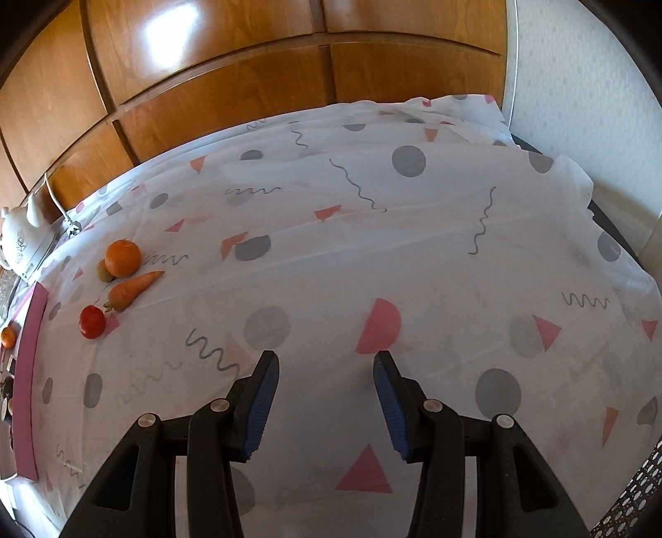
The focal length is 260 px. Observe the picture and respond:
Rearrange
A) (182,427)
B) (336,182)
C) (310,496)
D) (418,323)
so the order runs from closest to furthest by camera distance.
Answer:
(182,427)
(310,496)
(418,323)
(336,182)

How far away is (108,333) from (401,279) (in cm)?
24.1

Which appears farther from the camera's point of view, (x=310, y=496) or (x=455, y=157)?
(x=455, y=157)

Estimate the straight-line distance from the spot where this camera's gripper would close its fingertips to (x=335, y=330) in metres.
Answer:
0.019

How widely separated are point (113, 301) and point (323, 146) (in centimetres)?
27.3

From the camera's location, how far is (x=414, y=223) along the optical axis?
0.185 meters

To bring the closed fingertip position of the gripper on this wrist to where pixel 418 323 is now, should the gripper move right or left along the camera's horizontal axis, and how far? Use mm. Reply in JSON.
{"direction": "right", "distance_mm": 52}

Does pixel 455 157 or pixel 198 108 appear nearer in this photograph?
pixel 455 157

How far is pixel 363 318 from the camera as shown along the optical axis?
144 millimetres

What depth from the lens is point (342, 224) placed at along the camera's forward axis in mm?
195

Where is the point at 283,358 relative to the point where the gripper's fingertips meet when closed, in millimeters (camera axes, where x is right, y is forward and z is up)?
(-24, 7, -2)

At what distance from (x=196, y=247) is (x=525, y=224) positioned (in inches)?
11.66

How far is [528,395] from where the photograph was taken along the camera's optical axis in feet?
0.323

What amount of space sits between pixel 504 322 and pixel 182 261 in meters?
0.249

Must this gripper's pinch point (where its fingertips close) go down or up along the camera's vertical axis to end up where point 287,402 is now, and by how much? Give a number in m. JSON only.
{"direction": "down", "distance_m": 0.022}

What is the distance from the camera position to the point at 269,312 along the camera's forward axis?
156mm

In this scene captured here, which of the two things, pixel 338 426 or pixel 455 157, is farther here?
pixel 455 157

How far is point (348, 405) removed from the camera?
0.115m

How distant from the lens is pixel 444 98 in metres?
0.275

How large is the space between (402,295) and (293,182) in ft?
0.557

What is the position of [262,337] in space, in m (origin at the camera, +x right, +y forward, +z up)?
(-0.037, 0.146, -0.029)

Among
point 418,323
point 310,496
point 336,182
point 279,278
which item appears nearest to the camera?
point 310,496

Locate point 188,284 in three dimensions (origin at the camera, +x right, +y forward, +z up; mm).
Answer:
(-108, 180, 3)

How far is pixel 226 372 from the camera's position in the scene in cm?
13.4

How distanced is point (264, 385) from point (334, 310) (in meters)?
0.069

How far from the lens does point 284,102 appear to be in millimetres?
334

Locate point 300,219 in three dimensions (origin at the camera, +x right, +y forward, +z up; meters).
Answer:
(-0.021, 0.207, 0.057)
